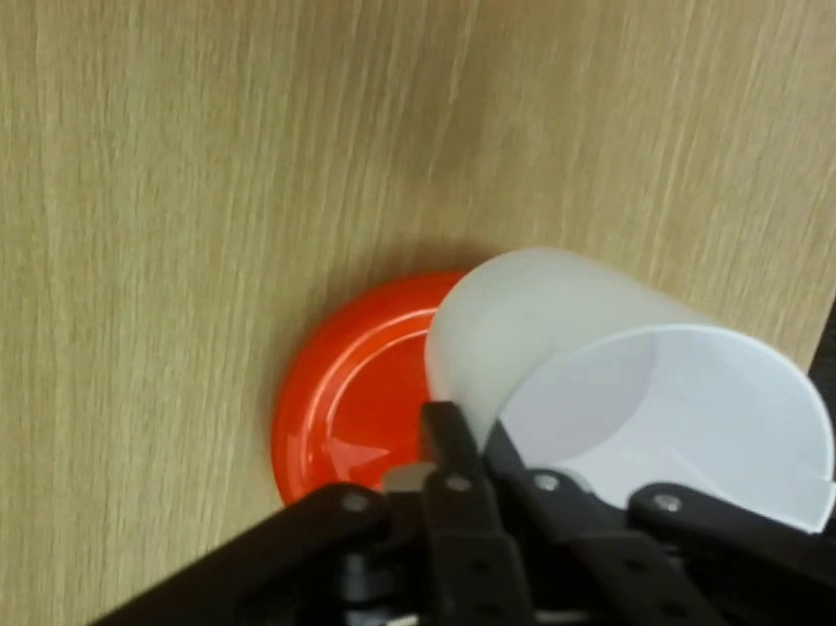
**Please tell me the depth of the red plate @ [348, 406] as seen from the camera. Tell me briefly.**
The camera sees the red plate @ [348, 406] at a depth of 28.6 centimeters.

